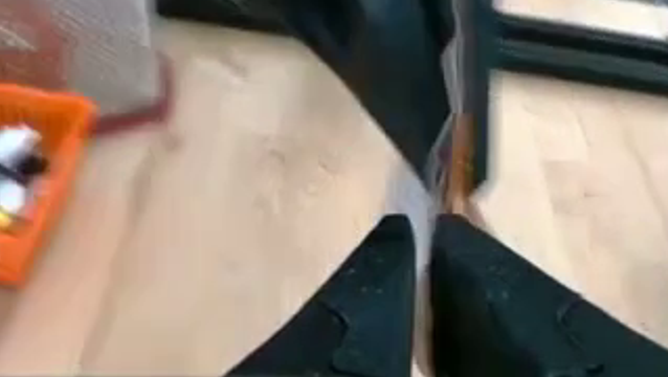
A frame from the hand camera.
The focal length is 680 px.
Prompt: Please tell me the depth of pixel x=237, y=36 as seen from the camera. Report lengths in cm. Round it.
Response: 58

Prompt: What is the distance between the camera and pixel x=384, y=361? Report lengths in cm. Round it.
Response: 6

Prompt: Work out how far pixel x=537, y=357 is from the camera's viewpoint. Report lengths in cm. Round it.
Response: 6

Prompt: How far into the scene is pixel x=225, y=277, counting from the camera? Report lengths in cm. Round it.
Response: 40

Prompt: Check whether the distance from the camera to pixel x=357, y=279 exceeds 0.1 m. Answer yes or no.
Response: No

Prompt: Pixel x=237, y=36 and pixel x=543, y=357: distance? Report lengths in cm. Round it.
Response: 55

